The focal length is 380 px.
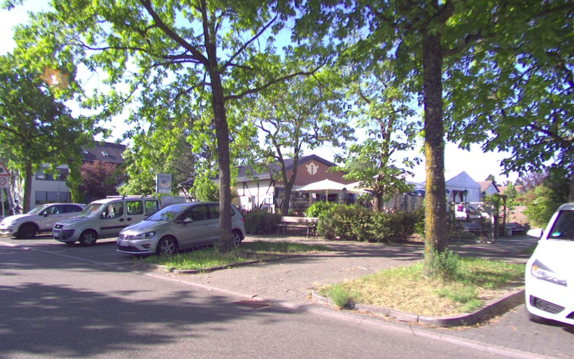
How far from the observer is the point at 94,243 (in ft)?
44.6

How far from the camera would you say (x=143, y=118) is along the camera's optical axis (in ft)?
37.8

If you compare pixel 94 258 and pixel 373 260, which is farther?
pixel 94 258

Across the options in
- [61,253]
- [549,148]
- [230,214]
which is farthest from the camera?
[549,148]

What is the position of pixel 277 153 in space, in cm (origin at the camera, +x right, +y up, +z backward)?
(-51, 128, -1965)

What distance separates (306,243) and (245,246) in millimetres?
2518

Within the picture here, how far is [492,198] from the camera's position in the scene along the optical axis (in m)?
20.8

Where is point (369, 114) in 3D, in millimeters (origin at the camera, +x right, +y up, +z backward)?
(3493, 2664, -16479)

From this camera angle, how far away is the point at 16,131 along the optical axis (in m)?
20.8

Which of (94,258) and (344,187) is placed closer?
(94,258)

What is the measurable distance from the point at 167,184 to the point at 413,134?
14726 millimetres

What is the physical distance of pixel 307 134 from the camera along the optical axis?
66.5 feet

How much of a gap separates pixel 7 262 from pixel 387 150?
1294 cm

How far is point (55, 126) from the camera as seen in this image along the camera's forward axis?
18379 mm

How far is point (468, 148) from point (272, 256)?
9.16 meters

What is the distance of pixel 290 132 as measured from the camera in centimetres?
1799

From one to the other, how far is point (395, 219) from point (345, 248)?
2375 millimetres

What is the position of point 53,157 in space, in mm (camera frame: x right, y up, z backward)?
(-12133, 1104, -19026)

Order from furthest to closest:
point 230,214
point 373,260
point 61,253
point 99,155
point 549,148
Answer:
point 99,155
point 549,148
point 61,253
point 230,214
point 373,260

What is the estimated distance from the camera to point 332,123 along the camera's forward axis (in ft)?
63.5

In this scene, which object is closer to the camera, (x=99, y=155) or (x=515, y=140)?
(x=515, y=140)

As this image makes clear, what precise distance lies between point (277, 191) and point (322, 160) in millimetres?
4791

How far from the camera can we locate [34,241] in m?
16.3
